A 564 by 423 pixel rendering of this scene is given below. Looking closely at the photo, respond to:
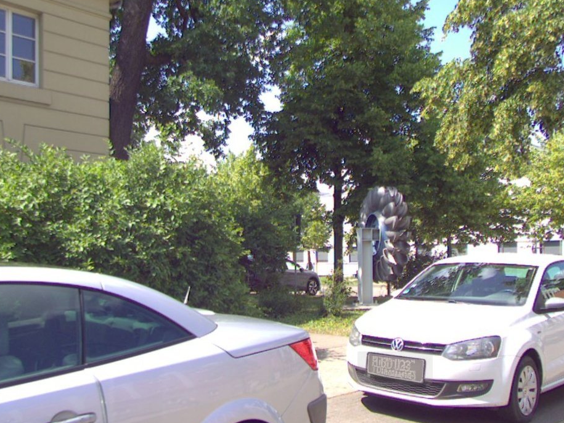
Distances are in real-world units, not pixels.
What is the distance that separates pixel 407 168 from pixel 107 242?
13792 millimetres

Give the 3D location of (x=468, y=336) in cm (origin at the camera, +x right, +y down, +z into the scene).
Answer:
(155, 102, 531)

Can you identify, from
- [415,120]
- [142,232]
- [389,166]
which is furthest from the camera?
[415,120]

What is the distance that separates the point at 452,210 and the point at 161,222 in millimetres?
12589

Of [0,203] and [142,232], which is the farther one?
[142,232]

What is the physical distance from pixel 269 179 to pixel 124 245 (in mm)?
17291

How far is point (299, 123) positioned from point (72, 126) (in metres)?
7.48

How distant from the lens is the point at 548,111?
9.20 metres

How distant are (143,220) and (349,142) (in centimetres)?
1256

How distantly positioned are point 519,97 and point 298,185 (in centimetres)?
1540

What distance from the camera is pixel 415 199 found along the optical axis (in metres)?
19.1

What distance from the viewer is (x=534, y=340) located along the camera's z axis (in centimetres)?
556

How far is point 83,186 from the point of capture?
768 centimetres

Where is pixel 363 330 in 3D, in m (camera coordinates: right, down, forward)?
(0.75, 1.08, 5.83)

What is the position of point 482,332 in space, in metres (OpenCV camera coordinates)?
(1.68, 0.99, 5.34)

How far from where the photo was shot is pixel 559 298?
19.6 feet

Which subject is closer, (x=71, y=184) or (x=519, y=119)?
(x=71, y=184)

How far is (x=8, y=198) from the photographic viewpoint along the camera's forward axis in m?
6.99

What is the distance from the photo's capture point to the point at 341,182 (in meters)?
19.9

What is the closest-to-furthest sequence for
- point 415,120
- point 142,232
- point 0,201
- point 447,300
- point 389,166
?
point 447,300
point 0,201
point 142,232
point 389,166
point 415,120

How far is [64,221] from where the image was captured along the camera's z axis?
722cm

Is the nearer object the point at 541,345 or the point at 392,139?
the point at 541,345

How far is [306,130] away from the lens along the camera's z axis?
735 inches
